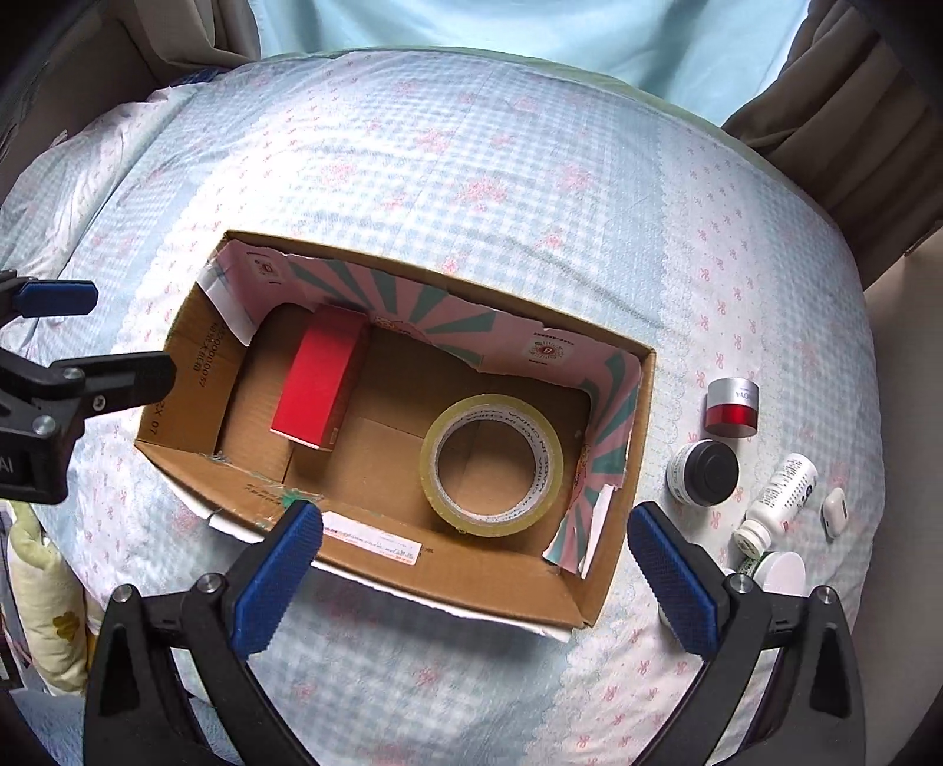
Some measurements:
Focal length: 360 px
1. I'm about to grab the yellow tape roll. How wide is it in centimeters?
roughly 9.4 cm
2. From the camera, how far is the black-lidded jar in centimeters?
roughly 23.3 cm
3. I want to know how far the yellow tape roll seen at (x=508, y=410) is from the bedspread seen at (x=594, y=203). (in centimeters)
roughly 25.6 cm
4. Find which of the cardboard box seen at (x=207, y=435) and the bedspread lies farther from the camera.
the bedspread
